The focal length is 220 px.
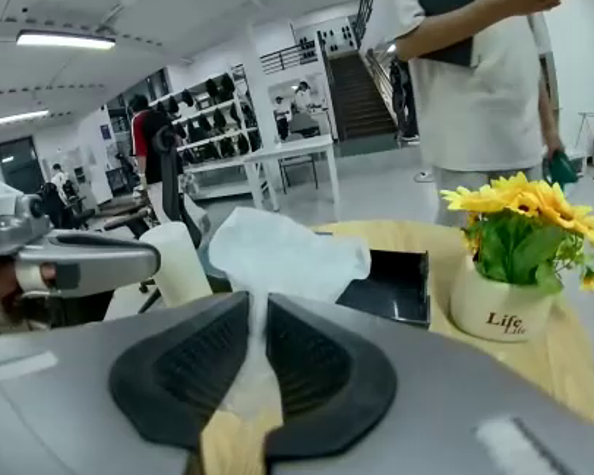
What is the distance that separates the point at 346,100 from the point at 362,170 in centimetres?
230.0

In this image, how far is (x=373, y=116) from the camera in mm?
4311

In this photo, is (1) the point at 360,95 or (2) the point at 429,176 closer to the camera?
(2) the point at 429,176

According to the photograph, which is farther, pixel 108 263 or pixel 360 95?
pixel 360 95

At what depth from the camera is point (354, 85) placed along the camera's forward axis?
4220 millimetres

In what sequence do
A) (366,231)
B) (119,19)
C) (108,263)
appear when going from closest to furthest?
(108,263) → (366,231) → (119,19)

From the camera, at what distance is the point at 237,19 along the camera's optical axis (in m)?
2.120

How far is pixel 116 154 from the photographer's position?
4304 mm

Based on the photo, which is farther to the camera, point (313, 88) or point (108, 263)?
point (313, 88)

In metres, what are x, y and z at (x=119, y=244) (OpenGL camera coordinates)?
(-0.141, -0.013, -0.145)

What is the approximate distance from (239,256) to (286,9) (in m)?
3.629

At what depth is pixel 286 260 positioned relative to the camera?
0.126 m

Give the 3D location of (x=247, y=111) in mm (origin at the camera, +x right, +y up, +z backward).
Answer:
(-650, 1732, -2662)

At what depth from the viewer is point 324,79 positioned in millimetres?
3894

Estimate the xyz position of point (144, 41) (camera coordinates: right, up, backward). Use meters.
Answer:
(-2.296, 2.932, -2.001)

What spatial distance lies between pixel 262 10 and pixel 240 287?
3729 millimetres

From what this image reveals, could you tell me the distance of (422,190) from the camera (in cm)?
226.3

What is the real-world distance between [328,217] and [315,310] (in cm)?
216.7

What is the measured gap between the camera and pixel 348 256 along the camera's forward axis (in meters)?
0.136

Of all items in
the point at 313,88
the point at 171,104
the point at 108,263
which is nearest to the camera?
the point at 108,263

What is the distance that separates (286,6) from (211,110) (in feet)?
6.121

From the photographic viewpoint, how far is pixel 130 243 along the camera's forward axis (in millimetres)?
153

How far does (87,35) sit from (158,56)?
5.615ft
